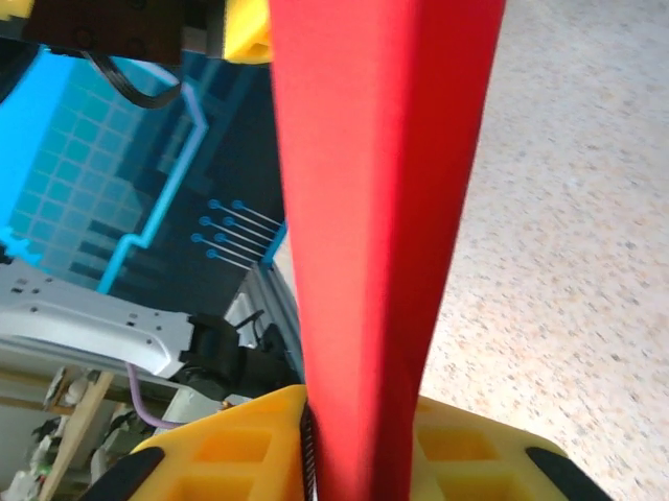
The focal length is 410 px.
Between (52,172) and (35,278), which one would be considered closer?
(35,278)

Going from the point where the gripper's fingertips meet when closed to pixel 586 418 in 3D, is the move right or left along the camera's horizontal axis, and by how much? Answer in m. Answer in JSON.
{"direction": "right", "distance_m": 0.152}

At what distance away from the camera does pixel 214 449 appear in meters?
0.069

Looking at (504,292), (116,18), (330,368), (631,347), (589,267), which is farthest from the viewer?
(504,292)

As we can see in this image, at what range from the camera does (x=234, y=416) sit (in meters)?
0.074

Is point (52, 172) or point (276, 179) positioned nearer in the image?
point (52, 172)

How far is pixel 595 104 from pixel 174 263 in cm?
69.8

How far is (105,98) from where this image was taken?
0.636m

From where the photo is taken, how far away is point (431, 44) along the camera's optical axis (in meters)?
0.040

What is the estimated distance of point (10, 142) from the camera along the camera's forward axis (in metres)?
0.610

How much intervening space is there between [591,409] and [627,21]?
0.311 m

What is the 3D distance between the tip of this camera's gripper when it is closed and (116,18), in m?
0.146

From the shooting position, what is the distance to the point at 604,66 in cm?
33.4

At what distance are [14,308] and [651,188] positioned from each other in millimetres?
523

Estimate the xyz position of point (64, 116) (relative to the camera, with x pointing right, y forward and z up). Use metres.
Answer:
(-0.419, 0.624, 0.214)

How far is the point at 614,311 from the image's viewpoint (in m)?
0.258

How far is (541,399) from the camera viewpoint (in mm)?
273

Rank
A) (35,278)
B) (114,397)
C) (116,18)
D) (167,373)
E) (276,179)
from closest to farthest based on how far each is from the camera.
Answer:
(116,18), (35,278), (167,373), (276,179), (114,397)

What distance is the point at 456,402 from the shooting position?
1.070 feet

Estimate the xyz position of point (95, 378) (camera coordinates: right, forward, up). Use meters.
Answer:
(-1.256, 2.117, -0.647)

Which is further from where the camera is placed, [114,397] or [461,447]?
[114,397]

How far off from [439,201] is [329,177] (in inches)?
0.50

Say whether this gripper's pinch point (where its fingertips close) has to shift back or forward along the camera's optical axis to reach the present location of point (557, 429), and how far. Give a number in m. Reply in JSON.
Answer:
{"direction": "forward", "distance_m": 0.165}

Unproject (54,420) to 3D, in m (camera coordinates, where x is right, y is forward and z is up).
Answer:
(-1.667, 2.399, -0.982)

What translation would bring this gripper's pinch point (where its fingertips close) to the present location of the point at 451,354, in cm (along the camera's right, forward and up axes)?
(9.7, 25.5, -5.0)

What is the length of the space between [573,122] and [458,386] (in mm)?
239

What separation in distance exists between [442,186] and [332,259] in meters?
0.015
